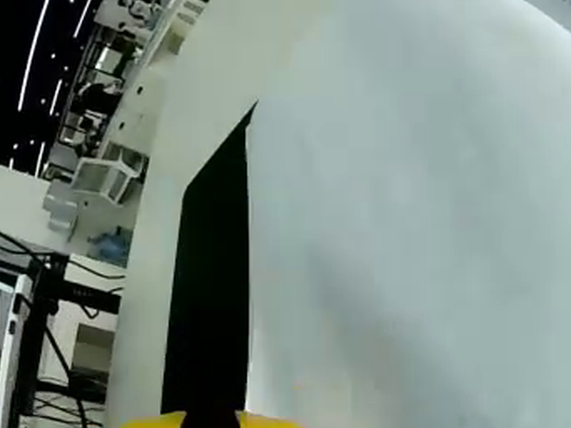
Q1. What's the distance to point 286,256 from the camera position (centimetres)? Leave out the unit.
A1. 16.5

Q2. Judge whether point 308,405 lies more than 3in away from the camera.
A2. yes

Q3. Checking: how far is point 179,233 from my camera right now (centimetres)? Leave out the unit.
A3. 30.9

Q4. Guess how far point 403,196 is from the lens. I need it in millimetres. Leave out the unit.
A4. 119

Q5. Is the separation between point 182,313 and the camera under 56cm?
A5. yes

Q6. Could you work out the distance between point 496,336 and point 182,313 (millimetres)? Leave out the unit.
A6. 216

